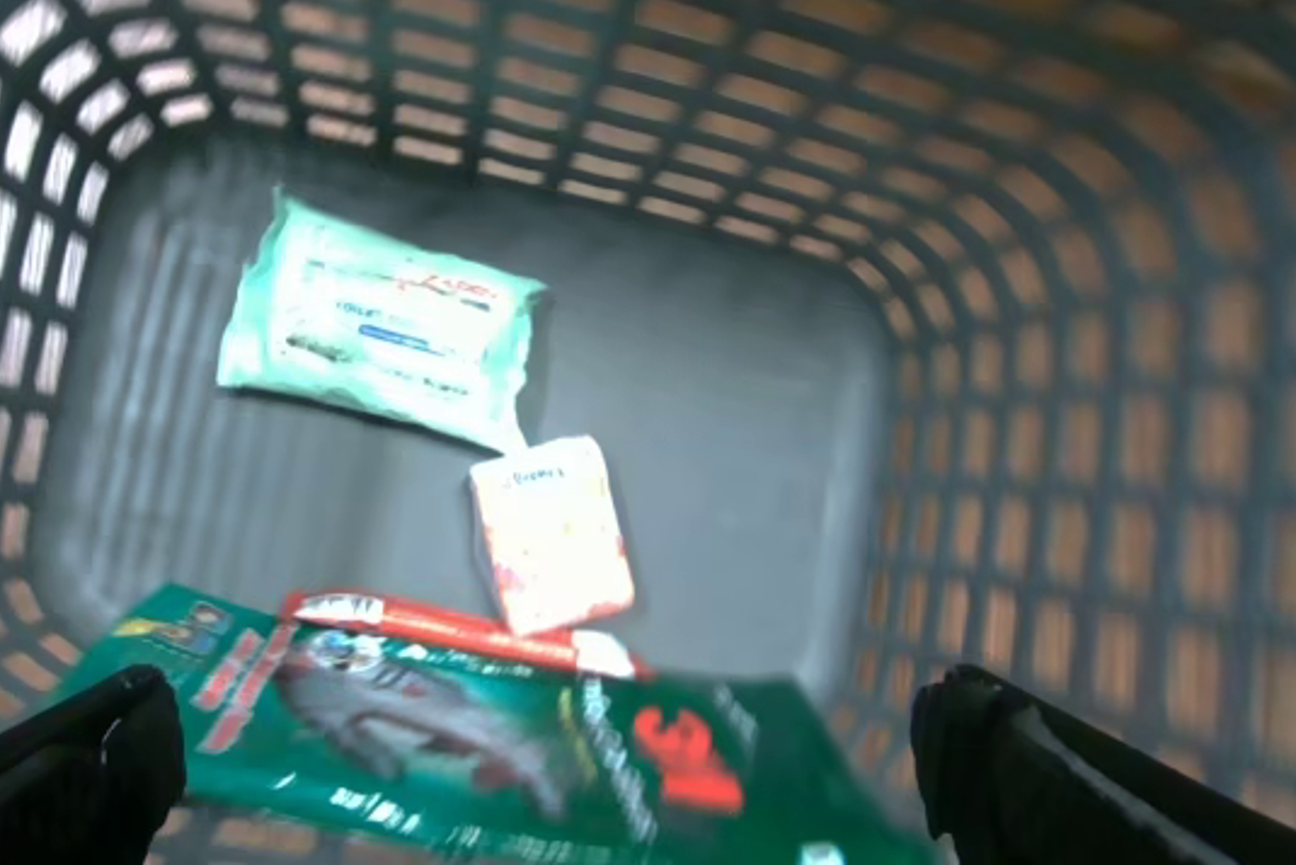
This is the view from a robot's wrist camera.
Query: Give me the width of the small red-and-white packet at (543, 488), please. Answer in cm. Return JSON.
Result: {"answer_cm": 5}
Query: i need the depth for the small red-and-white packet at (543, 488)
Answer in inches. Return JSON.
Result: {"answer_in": 13}
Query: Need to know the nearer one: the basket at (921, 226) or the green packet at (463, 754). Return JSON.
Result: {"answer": "green packet"}
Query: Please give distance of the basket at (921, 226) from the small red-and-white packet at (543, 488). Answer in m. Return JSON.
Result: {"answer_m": 0.18}
